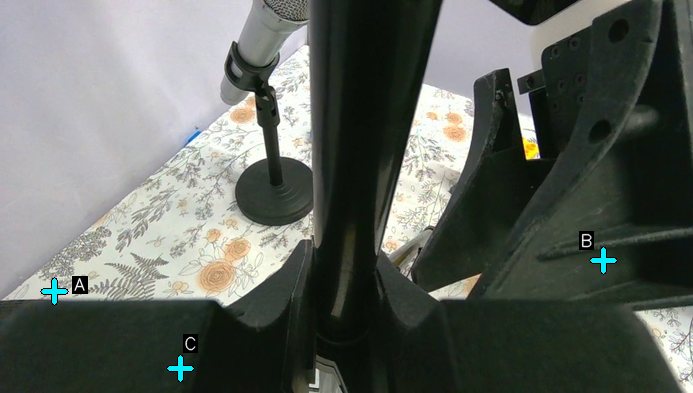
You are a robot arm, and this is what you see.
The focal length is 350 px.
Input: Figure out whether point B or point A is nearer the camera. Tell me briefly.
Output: It's point B.
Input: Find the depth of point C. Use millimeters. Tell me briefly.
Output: Roughly 34 millimetres.
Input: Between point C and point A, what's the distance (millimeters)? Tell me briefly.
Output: 474 millimetres or so.
